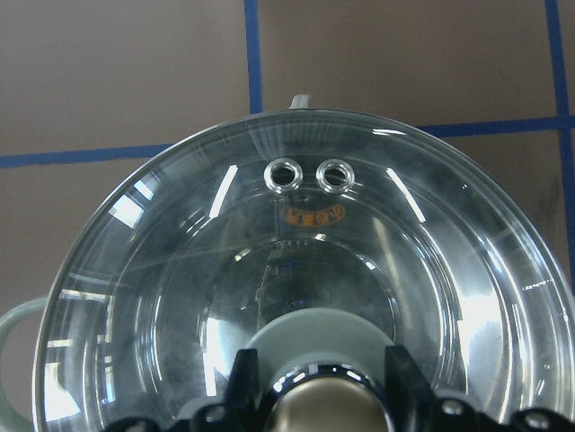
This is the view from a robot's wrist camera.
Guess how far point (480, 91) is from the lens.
~32.3 centimetres
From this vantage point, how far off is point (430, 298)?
~25.1 centimetres
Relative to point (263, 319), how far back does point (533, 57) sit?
~5.4 centimetres
